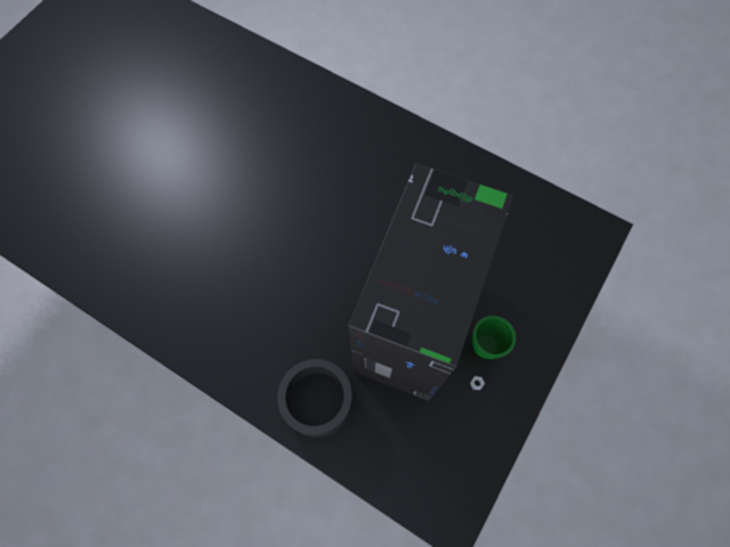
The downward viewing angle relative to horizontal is 69°.
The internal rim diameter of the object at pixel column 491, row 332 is 5 cm.
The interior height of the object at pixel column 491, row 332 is 5 cm.
